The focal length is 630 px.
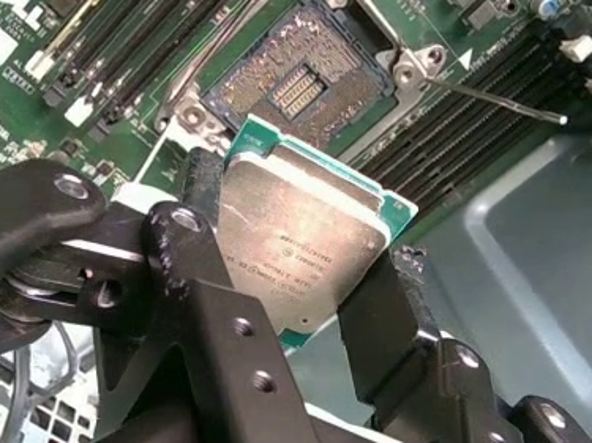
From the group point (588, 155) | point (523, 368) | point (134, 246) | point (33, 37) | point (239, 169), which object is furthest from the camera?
point (588, 155)

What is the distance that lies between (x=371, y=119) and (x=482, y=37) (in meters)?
0.051

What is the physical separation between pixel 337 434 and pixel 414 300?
2.08 inches

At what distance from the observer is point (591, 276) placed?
0.221 meters

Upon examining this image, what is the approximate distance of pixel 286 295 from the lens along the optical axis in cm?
14.9

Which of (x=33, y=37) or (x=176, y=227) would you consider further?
(x=33, y=37)

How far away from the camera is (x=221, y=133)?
0.828 ft

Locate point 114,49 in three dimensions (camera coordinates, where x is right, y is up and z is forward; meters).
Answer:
(-0.068, 0.065, 0.235)

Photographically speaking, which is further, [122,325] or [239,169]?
[239,169]

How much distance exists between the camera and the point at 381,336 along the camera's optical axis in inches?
5.29

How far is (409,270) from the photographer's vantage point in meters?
0.147

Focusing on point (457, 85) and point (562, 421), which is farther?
point (457, 85)

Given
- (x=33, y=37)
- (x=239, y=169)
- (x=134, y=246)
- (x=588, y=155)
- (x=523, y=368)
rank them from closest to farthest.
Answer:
(x=134, y=246) < (x=239, y=169) < (x=523, y=368) < (x=33, y=37) < (x=588, y=155)

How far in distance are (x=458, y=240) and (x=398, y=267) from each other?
0.457 ft

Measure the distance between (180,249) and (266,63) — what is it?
15.4 centimetres

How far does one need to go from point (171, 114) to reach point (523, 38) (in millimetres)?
141

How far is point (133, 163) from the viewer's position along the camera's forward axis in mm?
260

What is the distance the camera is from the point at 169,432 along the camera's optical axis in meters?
0.073

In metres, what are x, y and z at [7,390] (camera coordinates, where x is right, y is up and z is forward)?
(-0.121, -0.070, 0.248)

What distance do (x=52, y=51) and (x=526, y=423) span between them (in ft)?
0.656

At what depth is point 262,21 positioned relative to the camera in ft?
0.777

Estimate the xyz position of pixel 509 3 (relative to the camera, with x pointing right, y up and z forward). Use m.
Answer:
(0.080, 0.081, 0.246)

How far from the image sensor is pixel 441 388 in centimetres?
11.1
